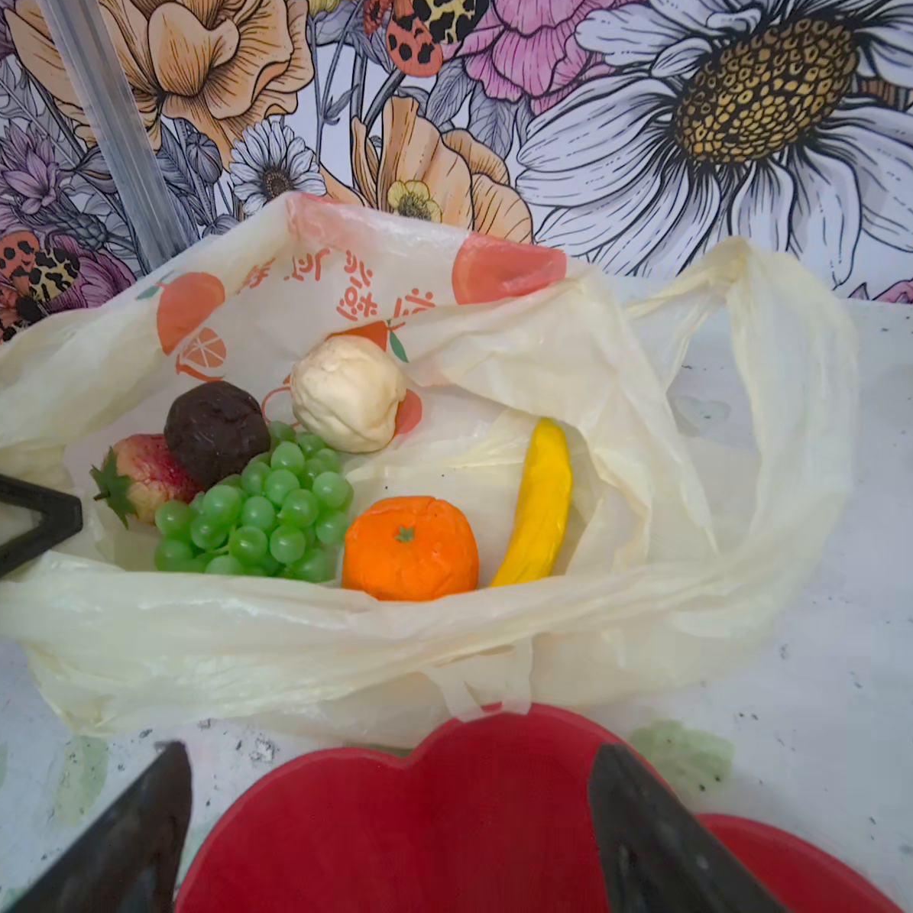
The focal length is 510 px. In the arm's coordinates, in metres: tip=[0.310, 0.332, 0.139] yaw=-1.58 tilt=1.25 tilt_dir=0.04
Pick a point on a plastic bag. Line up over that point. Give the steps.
Plastic bag: at (500, 322)
Where the gripper would land: (432, 891)
Error right in the image ≈ 0.057 m
Error up in the image ≈ 0.226 m
Image right, in the arm's axes = (cos(yaw), sin(yaw)) = (cos(-1.58), sin(-1.58)) = (-0.009, -1.000)
Image up, in the arm's axes = (-sin(yaw), cos(yaw)) = (1.000, -0.009)
Move = error right × image right + error up × image up = 0.057 × (-0.009, -1.000) + 0.226 × (1.000, -0.009) = (0.225, -0.059) m
Goal = tip + move = (0.310, 0.332) + (0.225, -0.059) = (0.535, 0.273) m
Length of the move = √(0.225² + (-0.059)²) = 0.233 m
Lined up to begin with (within 0.02 m)? 0.233 ≥ 0.02, so no
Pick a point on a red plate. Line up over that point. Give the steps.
Red plate: at (454, 828)
Where the gripper would land: (432, 891)
Error right in the image ≈ 0.010 m
Error up in the image ≈ 0.016 m
Image right, in the arm's axes = (cos(yaw), sin(yaw)) = (cos(-1.58), sin(-1.58)) = (-0.009, -1.000)
Image up, in the arm's axes = (-sin(yaw), cos(yaw)) = (1.000, -0.009)
Move = error right × image right + error up × image up = 0.010 × (-0.009, -1.000) + 0.016 × (1.000, -0.009) = (0.016, -0.010) m
Goal = tip + move = (0.310, 0.332) + (0.016, -0.010) = (0.326, 0.322) m
Length of the move = √(0.016² + (-0.010)²) = 0.019 m
Lined up to begin with (within 0.02 m)? 0.019 < 0.02, so yes
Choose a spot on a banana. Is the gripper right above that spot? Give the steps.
Banana: at (541, 516)
Where the gripper would land: (432, 891)
Error right in the image ≈ 0.065 m
Error up in the image ≈ 0.139 m
Image right, in the arm's axes = (cos(yaw), sin(yaw)) = (cos(-1.58), sin(-1.58)) = (-0.009, -1.000)
Image up, in the arm's axes = (-sin(yaw), cos(yaw)) = (1.000, -0.009)
Move = error right × image right + error up × image up = 0.065 × (-0.009, -1.000) + 0.139 × (1.000, -0.009) = (0.138, -0.066) m
Goal = tip + move = (0.310, 0.332) + (0.138, -0.066) = (0.448, 0.266) m
Length of the move = √(0.138² + (-0.066)²) = 0.153 m
Lined up (within 0.02 m)? 0.153 ≥ 0.02, so no
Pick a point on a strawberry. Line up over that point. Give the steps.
Strawberry: at (139, 478)
Where the gripper would land: (432, 891)
Error right in the image ≈ -0.155 m
Error up in the image ≈ 0.180 m
Image right, in the arm's axes = (cos(yaw), sin(yaw)) = (cos(-1.58), sin(-1.58)) = (-0.009, -1.000)
Image up, in the arm's axes = (-sin(yaw), cos(yaw)) = (1.000, -0.009)
Move = error right × image right + error up × image up = -0.155 × (-0.009, -1.000) + 0.180 × (1.000, -0.009) = (0.181, 0.153) m
Goal = tip + move = (0.310, 0.332) + (0.181, 0.153) = (0.491, 0.485) m
Length of the move = √(0.181² + 0.153²) = 0.237 m
Lined up to begin with (within 0.02 m)? 0.237 ≥ 0.02, so no
